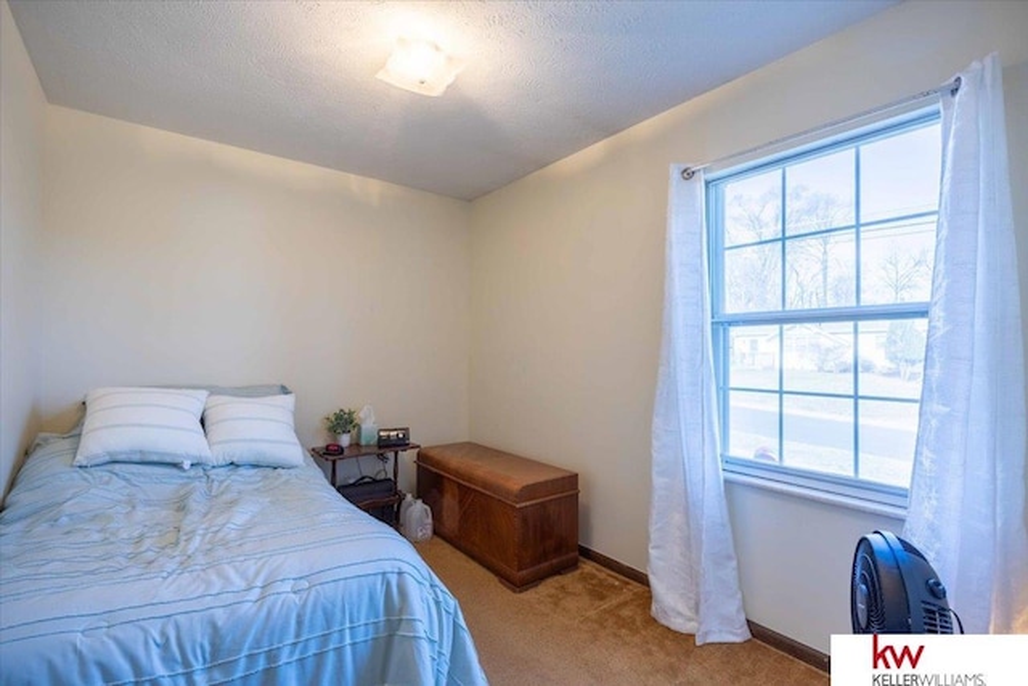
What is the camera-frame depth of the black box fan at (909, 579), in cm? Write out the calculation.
Edges: (850, 621), (962, 622)
Real size across the line of sight: about 24.7 cm
Size in the image = sqrt((962 - 850)^2 + (622 - 621)^2) = 112 px
Focal length: about 470 px
Distance from the camera = focal length * real size / size in the image = 470 * 24.7 / 112 = 103.7 cm
